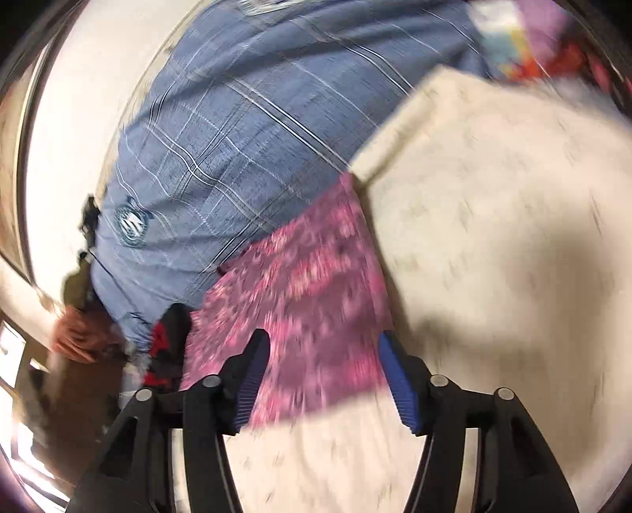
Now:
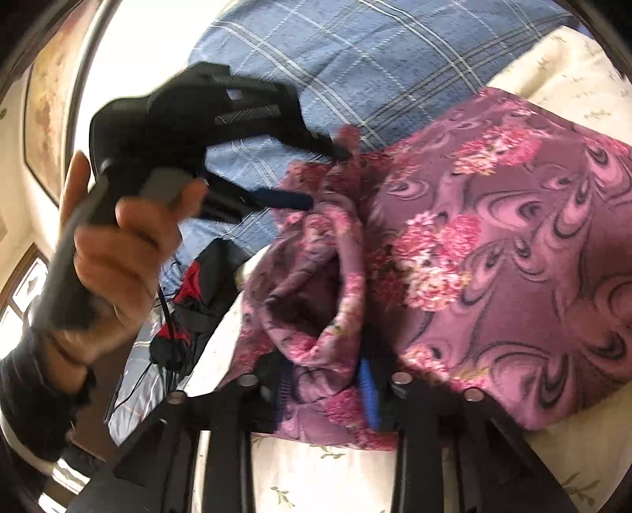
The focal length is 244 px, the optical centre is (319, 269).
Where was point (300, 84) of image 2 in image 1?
[208, 186]
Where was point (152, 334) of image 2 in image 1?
[136, 384]
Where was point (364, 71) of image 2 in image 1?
[252, 172]
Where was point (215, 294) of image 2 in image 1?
[179, 347]
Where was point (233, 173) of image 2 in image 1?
[174, 255]
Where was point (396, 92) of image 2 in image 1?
[278, 186]
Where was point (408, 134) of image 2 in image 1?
[291, 218]
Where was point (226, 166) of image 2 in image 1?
[167, 249]
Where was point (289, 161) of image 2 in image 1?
[212, 245]
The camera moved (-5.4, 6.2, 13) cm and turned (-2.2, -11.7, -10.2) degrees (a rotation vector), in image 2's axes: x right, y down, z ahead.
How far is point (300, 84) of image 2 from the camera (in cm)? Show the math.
Same point in image 1: (208, 186)
Lens distortion: too large to triangulate
Depth ≈ 24.4 cm
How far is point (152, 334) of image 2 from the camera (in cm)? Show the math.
Same point in image 1: (136, 384)
Lens distortion: too large to triangulate
Depth ≈ 52.7 cm
